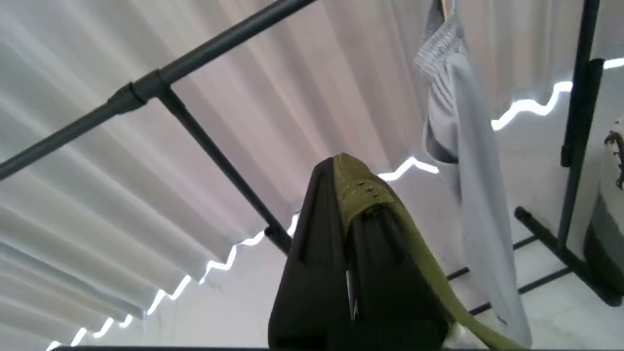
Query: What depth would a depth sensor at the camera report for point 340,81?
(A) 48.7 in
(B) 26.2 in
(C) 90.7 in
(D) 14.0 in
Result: A
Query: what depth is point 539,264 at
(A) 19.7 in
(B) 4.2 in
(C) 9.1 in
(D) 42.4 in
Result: D
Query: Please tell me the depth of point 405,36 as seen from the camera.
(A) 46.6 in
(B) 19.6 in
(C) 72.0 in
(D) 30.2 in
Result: A
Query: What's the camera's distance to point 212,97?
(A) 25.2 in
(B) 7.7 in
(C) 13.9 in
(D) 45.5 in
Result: D
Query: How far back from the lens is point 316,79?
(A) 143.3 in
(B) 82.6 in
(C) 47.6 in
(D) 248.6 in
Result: C
